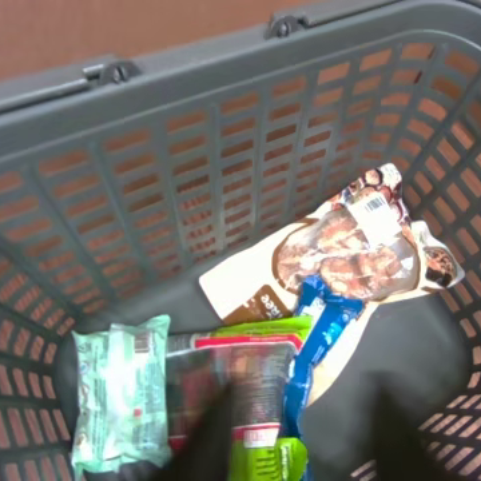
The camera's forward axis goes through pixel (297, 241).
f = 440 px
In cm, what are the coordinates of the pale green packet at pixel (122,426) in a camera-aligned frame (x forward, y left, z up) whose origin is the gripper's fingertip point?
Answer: (24.5, 13.7, -11.2)
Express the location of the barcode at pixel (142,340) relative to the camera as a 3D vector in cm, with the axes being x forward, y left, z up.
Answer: (37.9, 13.5, -8.6)
